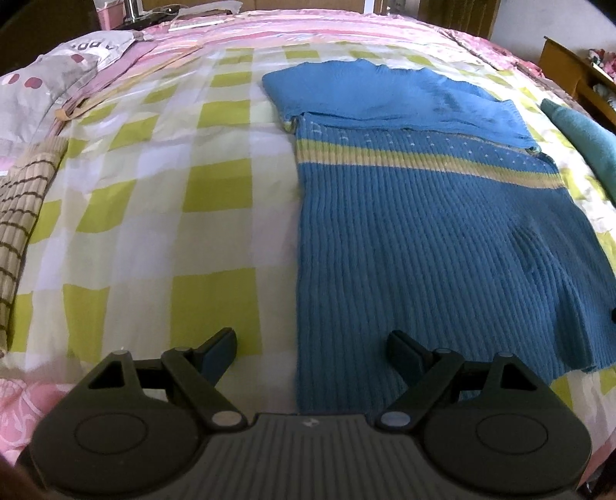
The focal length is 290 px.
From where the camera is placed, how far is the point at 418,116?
271 millimetres

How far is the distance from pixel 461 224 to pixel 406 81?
0.752 ft

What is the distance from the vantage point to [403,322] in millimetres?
165

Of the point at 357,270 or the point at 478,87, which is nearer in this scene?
the point at 357,270

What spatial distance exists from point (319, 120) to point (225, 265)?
0.17m

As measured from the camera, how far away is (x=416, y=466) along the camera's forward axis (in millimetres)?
44

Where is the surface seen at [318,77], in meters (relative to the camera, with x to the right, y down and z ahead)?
(0.010, -0.233, 0.296)

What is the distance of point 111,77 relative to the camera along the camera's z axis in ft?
1.45

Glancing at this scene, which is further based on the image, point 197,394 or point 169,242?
point 169,242

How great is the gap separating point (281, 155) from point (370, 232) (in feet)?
0.37

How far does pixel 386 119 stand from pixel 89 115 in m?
0.46

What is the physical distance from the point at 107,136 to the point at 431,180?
0.38 m

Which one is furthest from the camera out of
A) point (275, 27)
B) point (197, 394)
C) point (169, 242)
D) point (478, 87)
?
point (275, 27)

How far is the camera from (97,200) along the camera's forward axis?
0.716 ft

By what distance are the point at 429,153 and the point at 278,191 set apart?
0.501ft

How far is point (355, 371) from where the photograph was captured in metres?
0.15

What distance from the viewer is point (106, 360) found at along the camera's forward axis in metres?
0.08

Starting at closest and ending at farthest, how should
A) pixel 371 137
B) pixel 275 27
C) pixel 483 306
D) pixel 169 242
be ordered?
pixel 483 306
pixel 169 242
pixel 371 137
pixel 275 27

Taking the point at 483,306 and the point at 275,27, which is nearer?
the point at 483,306

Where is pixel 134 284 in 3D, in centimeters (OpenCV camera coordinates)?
(-12.5, 1.2, 17.7)

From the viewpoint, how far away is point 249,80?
0.34 metres

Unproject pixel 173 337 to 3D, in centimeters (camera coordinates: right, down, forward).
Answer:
(-8.5, 4.3, 16.1)

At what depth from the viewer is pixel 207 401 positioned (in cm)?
6.5
